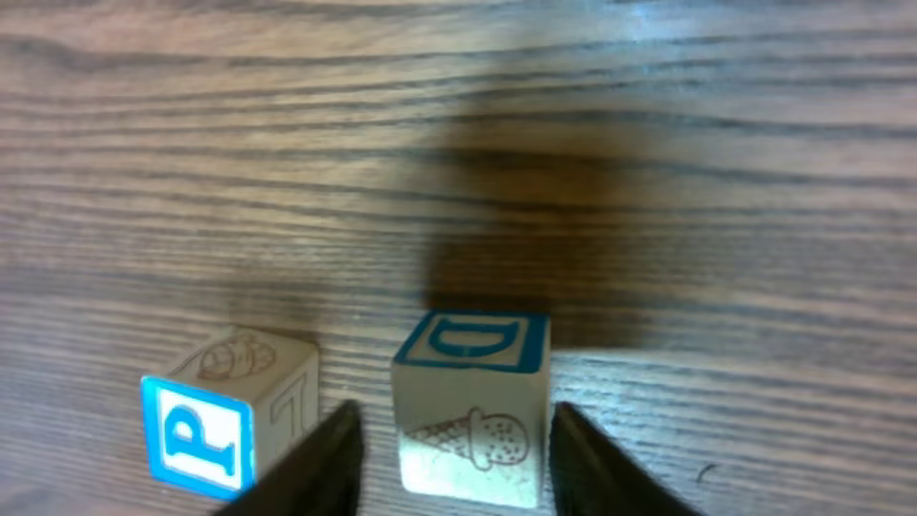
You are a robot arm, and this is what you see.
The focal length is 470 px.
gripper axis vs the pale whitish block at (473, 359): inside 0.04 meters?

yep

